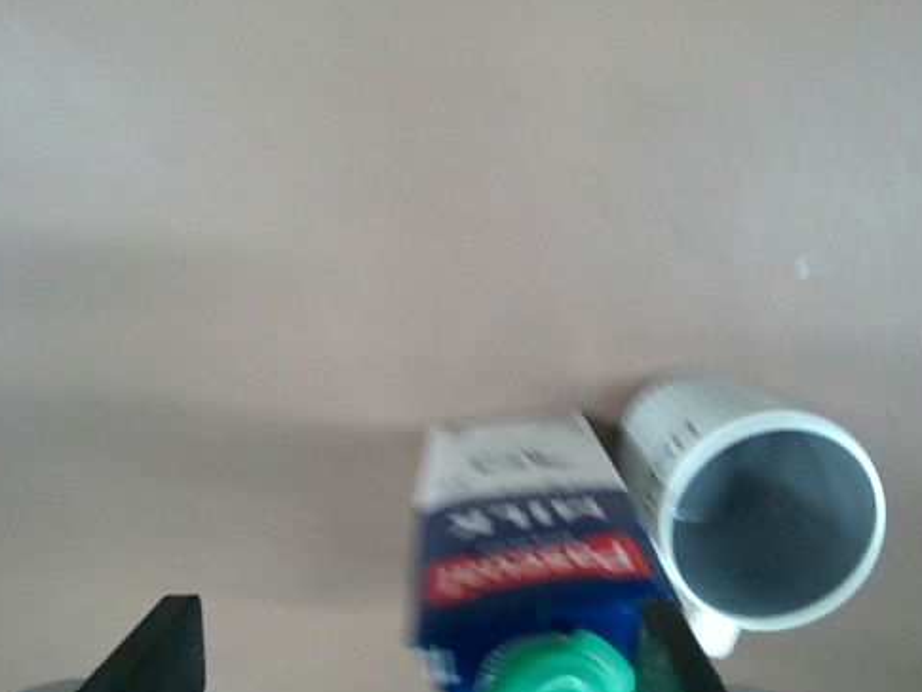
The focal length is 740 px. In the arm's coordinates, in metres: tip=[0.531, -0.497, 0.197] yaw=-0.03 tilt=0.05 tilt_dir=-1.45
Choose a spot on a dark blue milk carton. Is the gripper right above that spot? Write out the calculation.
Dark blue milk carton: at (521, 569)
Where the gripper would land: (437, 481)
Gap right in the picture: about 0.027 m
Gap up in the picture: about -0.007 m
Picture right, in the arm's axes = (cos(yaw), sin(yaw)) = (cos(-0.03), sin(-0.03)) = (1.000, -0.030)
Picture up, in the arm's axes = (-sin(yaw), cos(yaw)) = (0.030, 1.000)
Move = gap right * picture right + gap up * picture up = 0.027 * (1.000, -0.030) + (-0.007) * (0.030, 1.000) = (0.027, -0.008) m
Target = tip + move = (0.531, -0.497) + (0.027, -0.008) = (0.558, -0.505) m
Distance to move = sqrt(0.027^2 + (-0.008)^2) = 0.028 m
Lined up (within 0.02 m)? 0.028 >= 0.02, so no
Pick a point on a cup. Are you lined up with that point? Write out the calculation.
Cup: at (761, 499)
Where the gripper would land: (437, 481)
Gap right in the picture: about 0.146 m
Gap up in the picture: about -0.026 m
Picture right, in the arm's axes = (cos(yaw), sin(yaw)) = (cos(-0.03), sin(-0.03)) = (1.000, -0.030)
Picture up, in the arm's axes = (-sin(yaw), cos(yaw)) = (0.030, 1.000)
Move = gap right * picture right + gap up * picture up = 0.146 * (1.000, -0.030) + (-0.026) * (0.030, 1.000) = (0.145, -0.030) m
Target = tip + move = (0.531, -0.497) + (0.145, -0.030) = (0.676, -0.527) m
Distance to move = sqrt(0.145^2 + (-0.030)^2) = 0.148 m
Lined up (within 0.02 m)? 0.148 >= 0.02, so no
